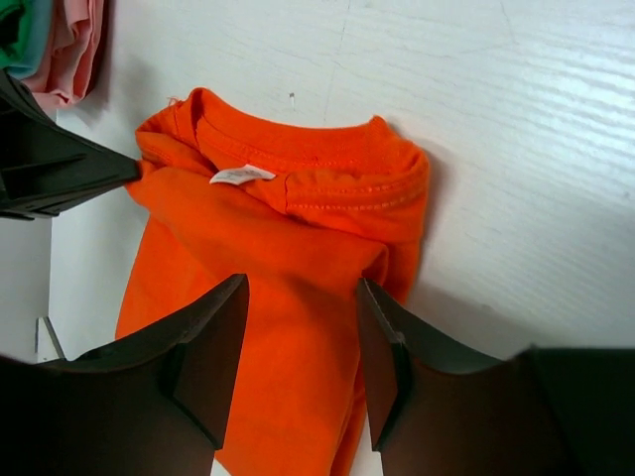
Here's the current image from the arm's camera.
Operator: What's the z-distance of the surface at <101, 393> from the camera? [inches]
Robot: 2.0in
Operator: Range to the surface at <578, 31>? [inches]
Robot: 5.1in
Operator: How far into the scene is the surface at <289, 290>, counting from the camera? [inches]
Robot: 7.3in
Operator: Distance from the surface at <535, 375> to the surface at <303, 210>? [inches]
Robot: 6.2in
